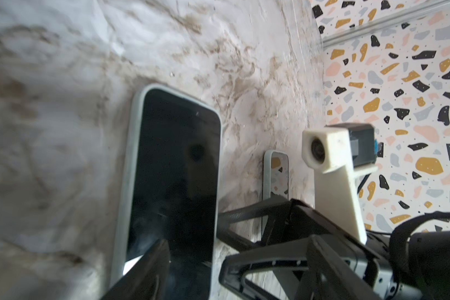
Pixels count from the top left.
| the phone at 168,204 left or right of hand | Left |
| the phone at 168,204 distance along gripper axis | 2.8 cm |
